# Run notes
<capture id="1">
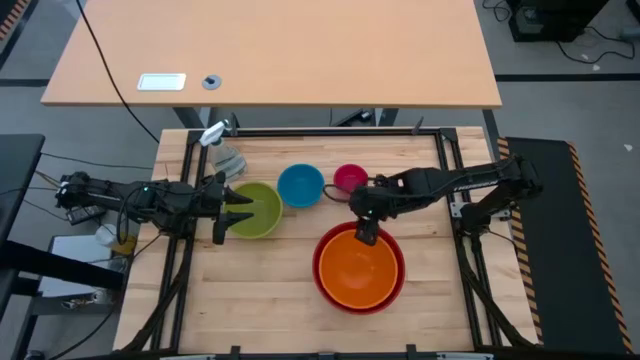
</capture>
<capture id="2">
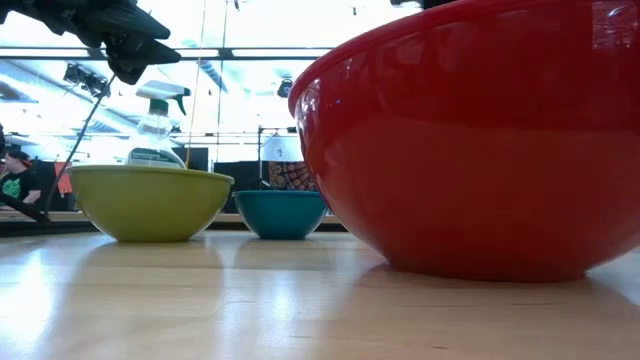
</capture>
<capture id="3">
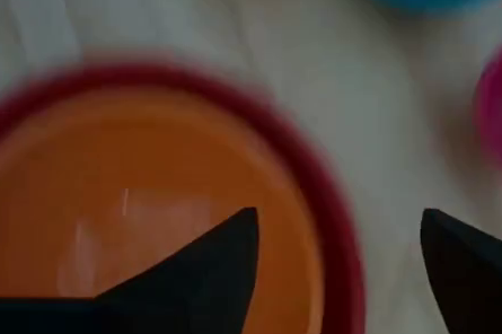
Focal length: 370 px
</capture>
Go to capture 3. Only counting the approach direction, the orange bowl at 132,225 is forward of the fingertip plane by 0.119 m.
